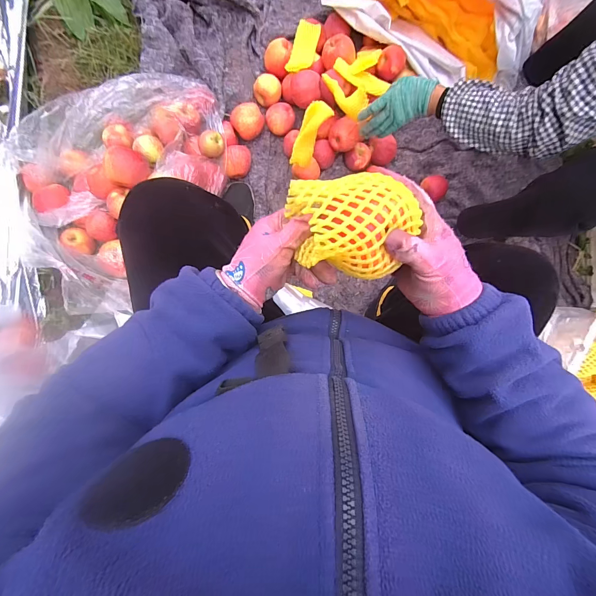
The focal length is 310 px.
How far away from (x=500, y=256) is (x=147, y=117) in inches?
33.09

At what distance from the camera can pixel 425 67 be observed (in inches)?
32.14

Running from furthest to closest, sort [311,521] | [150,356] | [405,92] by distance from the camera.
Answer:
1. [405,92]
2. [150,356]
3. [311,521]

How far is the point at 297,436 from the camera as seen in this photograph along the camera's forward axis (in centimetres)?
17.3

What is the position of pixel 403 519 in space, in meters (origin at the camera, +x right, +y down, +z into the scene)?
(0.048, 0.102, 0.141)

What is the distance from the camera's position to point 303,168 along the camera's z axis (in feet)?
2.557

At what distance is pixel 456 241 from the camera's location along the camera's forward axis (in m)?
0.283

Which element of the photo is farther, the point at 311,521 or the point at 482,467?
the point at 482,467

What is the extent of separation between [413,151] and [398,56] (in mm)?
232

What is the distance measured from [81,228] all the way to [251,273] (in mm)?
676

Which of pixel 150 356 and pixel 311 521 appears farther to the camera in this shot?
pixel 150 356

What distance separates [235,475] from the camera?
0.155 meters

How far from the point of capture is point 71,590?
0.354ft

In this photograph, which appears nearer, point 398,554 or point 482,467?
point 398,554

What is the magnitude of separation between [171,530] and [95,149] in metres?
0.886

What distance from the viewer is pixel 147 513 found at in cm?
13.7

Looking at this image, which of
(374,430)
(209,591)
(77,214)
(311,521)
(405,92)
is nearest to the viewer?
(209,591)

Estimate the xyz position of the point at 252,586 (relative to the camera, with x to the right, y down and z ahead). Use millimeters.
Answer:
(-18, 113, 120)

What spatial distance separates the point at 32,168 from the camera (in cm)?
73.3

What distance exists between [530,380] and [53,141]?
39.21 inches

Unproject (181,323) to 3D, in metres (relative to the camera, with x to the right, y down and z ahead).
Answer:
(-0.107, 0.023, 0.281)

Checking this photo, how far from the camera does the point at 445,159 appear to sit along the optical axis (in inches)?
34.59

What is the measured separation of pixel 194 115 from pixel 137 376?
74.3cm
